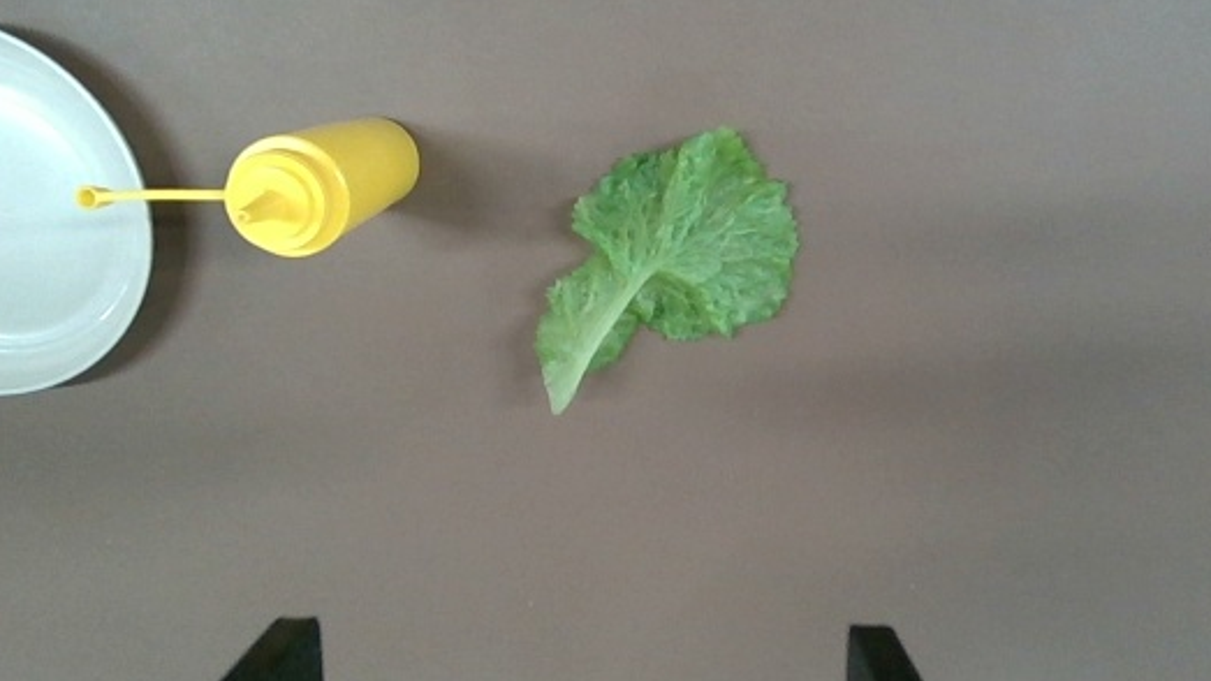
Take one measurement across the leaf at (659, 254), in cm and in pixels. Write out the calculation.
Physical size ≈ 14.1 cm
Edge pixels: (549, 304), (786, 198)
Size in the image = √((786 - 549)² + (304 - 198)²) = 260 px
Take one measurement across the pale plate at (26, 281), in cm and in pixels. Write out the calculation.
Physical size ≈ 18.6 cm
Edge pixels: (28, 45), (28, 390)
Size in the image = 390 - 45 = 345 px
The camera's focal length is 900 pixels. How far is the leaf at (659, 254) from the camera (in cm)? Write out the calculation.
Depth = focal length × physical size / size in the image = 900 × 14.1 / 260 = 48.8 cm
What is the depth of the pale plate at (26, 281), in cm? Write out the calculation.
Depth = focal length × physical size / size in the image = 900 × 18.6 / 345 = 48.5 cm
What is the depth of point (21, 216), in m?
0.481
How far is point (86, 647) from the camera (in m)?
0.563
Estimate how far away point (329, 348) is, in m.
0.514
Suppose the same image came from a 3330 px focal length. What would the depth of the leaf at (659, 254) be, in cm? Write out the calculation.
Depth = focal length × physical size / size in the image = 3330 × 14.1 / 260 = 180.6 cm
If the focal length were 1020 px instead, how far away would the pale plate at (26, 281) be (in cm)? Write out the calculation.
Depth = focal length × physical size / size in the image = 1020 × 18.6 / 345 = 55.0 cm
